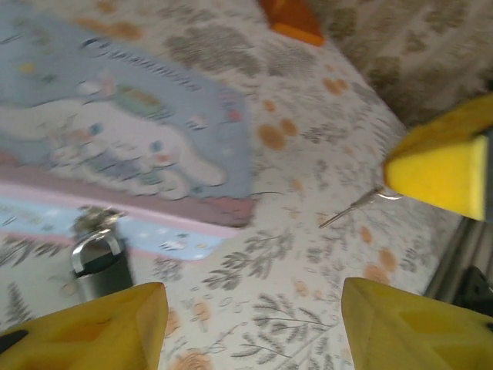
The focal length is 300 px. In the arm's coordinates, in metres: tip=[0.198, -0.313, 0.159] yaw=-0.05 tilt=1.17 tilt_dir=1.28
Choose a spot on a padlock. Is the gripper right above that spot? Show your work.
Padlock: at (102, 273)
Going straight down, the gripper lands at: (151, 356)
Gap right in the image ≈ -0.043 m
Gap up in the image ≈ 0.037 m
Image right, in the arm's axes = (cos(yaw), sin(yaw)) = (cos(-0.05), sin(-0.05)) = (0.999, -0.050)
Image up, in the arm's axes = (-sin(yaw), cos(yaw)) = (0.050, 0.999)
Move = gap right × image right + gap up × image up = -0.043 × (0.999, -0.050) + 0.037 × (0.050, 0.999) = (-0.041, 0.039) m
Goal = tip + move = (0.198, -0.313) + (-0.041, 0.039) = (0.157, -0.274) m
Distance to move = √((-0.041)² + 0.039²) = 0.057 m
Lined up (within 0.02 m)? 0.057 ≥ 0.02, so no
